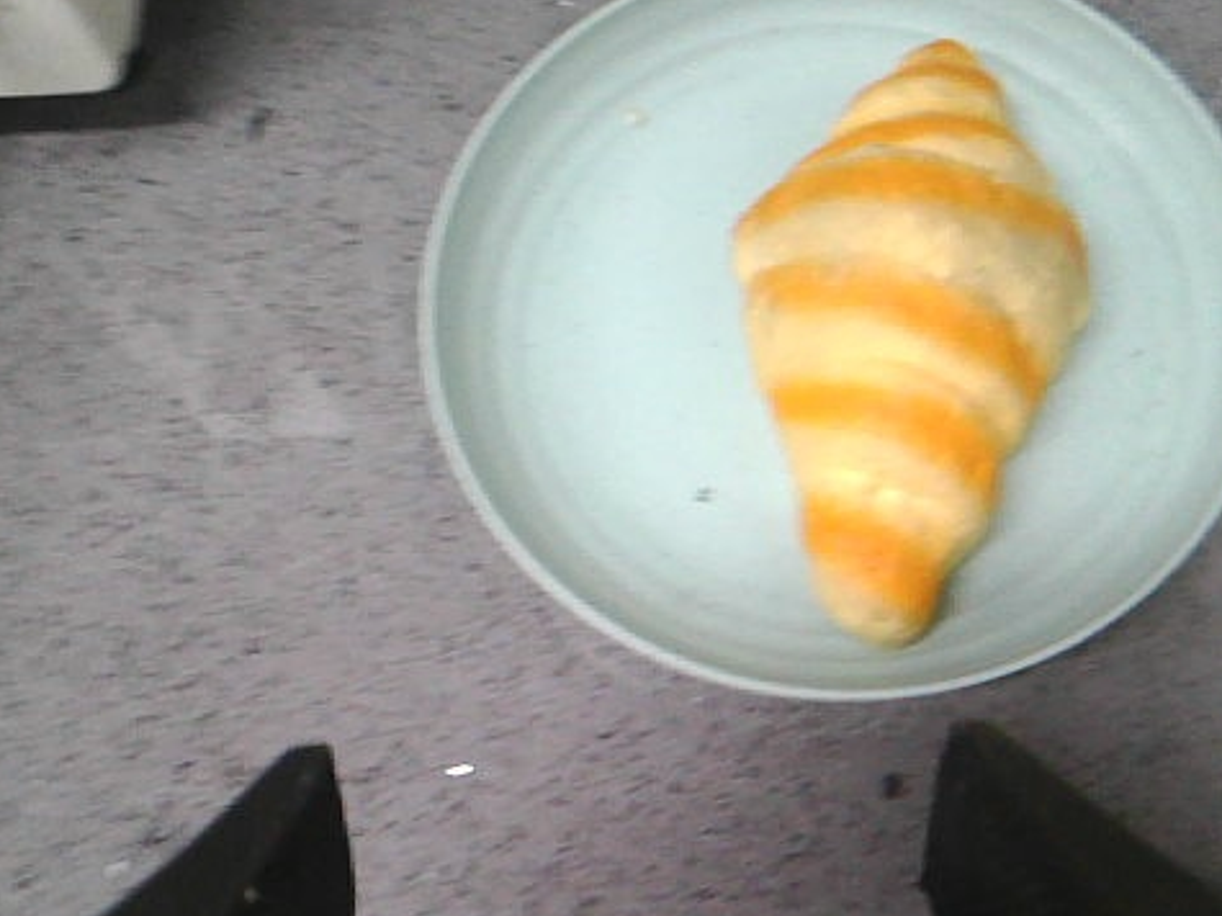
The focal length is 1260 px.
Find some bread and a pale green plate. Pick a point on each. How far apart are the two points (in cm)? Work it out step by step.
Bread: at (911, 261), depth ≈ 27.8 cm
Pale green plate: at (603, 423), depth ≈ 31.7 cm
Difference in the image plane ≈ 7.7 cm
Depth difference = 31.7 − 27.8 = 3.9 cm
Straight-line distance = √(difference in the image plane² + depth difference²) = √(7.7² + 3.9²) = 8.6 cm
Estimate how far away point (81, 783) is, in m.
0.29
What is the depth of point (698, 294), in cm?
32.8
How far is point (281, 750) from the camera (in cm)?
29.6
